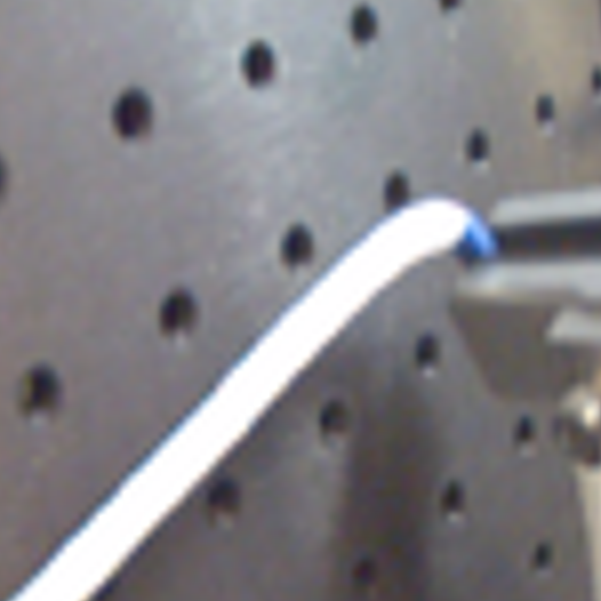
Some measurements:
What distance is point [396, 148] from the camera at (millimetres)? Just the number.
156
how far away is point [252, 132] from the camera in this shot
Answer in millimetres. Just the number.
137
Point [404, 108] is how far from the camera (millimetres)? Just the number.
157
Between point [252, 132] and point [228, 548], how far is it (millimetres)? Just the number.
52
